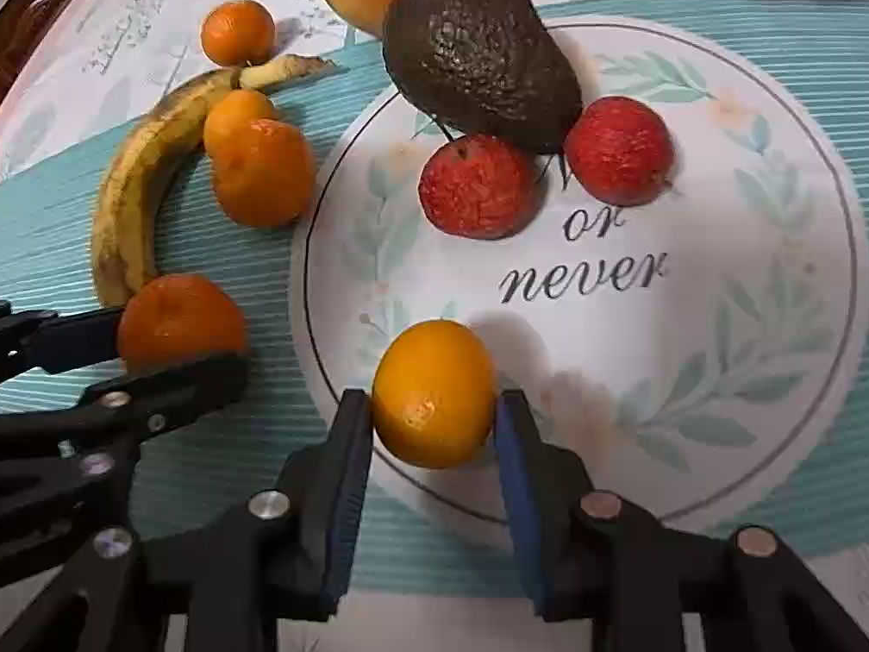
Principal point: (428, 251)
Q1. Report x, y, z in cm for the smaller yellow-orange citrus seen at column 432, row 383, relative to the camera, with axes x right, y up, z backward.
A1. 0.0, -2.5, -11.3

